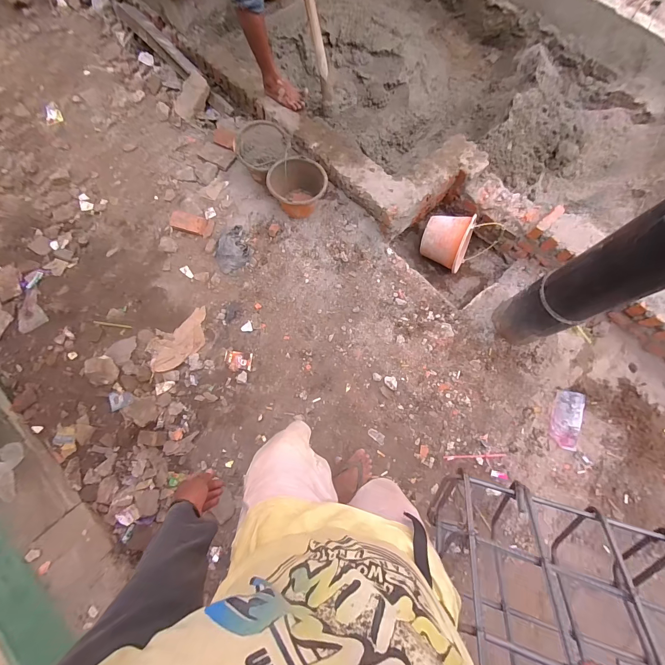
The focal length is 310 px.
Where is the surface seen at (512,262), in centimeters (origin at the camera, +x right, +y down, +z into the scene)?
(85.7, -33.5, 149.6)

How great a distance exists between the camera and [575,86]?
154.0 centimetres

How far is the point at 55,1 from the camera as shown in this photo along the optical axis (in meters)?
1.631

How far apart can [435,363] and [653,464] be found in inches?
34.80

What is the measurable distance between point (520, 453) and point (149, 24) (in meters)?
2.552

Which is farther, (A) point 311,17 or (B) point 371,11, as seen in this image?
(B) point 371,11

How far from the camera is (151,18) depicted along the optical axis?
4.983ft

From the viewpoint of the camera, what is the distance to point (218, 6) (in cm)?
143.8

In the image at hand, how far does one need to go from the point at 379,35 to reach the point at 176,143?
1136 mm

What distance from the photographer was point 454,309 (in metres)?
1.397

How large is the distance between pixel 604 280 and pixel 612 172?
3.367 feet

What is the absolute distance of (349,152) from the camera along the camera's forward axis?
137.2 centimetres

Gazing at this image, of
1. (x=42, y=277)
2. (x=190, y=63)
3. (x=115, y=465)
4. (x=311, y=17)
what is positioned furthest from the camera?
(x=190, y=63)

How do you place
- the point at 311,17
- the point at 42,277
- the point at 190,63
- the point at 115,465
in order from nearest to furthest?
the point at 311,17 → the point at 115,465 → the point at 42,277 → the point at 190,63

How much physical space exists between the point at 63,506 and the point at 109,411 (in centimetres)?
33.7

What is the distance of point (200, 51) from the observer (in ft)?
4.852

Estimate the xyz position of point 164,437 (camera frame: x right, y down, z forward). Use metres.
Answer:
(-0.654, 0.411, 1.224)

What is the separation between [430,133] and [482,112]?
28.4cm

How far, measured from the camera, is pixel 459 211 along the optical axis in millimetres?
1542

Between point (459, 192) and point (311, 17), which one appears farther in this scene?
point (459, 192)

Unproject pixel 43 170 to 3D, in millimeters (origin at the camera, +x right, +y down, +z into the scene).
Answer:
(-1329, -742, 1442)

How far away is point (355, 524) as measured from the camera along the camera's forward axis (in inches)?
19.69
